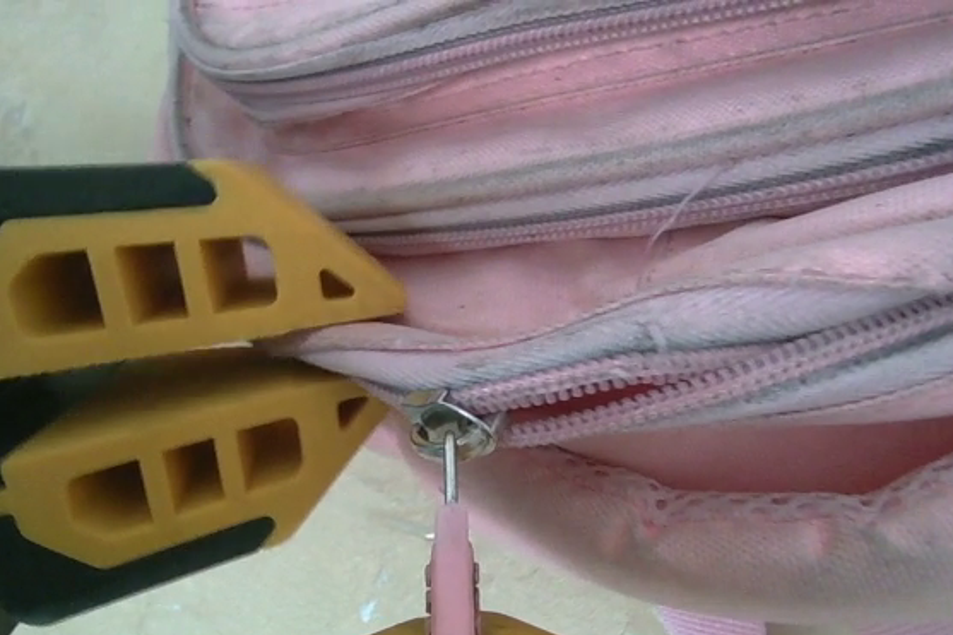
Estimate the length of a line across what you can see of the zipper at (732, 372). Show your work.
Actual size ≈ 6.7 cm
Edges: (483, 419), (949, 332)
Apparent size = √((949 - 483)² + (419 - 332)²) = 474 px
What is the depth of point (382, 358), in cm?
9.6
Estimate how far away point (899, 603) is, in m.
0.117
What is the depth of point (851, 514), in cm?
11.9
